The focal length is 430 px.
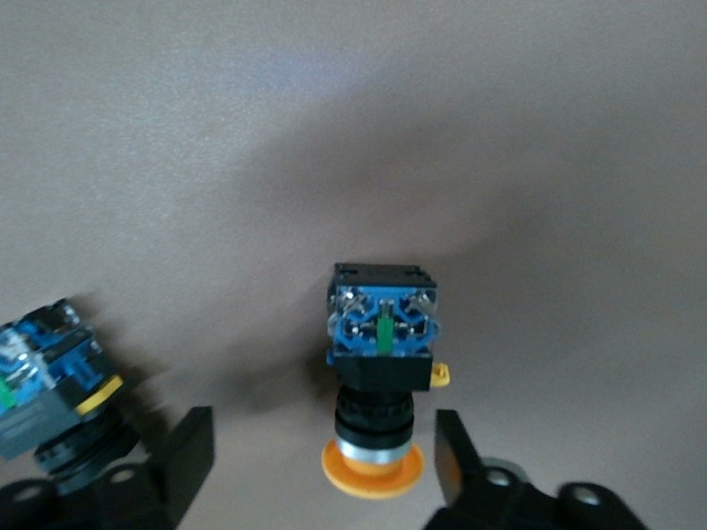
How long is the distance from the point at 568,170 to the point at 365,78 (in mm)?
82

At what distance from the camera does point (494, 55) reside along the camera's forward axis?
147mm

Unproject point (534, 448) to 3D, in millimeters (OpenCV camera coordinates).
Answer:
(80, 82, 191)

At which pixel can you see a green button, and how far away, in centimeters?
[50,381], 14.5 centimeters

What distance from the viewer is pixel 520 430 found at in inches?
7.38

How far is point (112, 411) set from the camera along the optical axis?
165 millimetres

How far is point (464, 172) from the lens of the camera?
0.515 feet

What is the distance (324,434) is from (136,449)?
0.079 m

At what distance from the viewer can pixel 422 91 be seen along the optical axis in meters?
0.149

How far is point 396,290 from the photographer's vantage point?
0.141 metres

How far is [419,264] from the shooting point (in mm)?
165

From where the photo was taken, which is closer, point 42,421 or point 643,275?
point 42,421

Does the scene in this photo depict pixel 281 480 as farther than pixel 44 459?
Yes

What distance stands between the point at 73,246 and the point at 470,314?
0.506 feet

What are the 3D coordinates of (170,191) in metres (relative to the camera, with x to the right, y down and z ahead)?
(-0.067, -0.027, 0.155)

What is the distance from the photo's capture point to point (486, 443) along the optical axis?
0.619ft

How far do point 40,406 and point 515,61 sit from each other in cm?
20.3

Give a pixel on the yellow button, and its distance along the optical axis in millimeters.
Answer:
[379,370], 145 millimeters

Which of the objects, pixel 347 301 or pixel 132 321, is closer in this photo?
pixel 347 301
